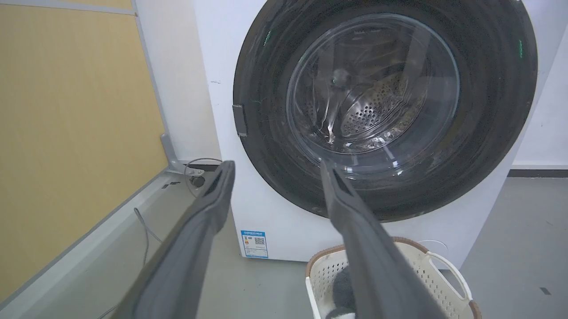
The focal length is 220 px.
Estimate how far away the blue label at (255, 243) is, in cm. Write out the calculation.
True size ≈ 7.2 cm
Edges: (242, 245), (266, 243)
Size in pixels = sqrt((266 - 242)^2 + (245 - 243)^2) = 24 px
Depth = focal length * true size / size in pixels = 220 * 7.2 / 24 = 66.0 cm
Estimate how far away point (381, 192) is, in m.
0.45
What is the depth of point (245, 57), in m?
0.37
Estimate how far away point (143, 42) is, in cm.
91.0
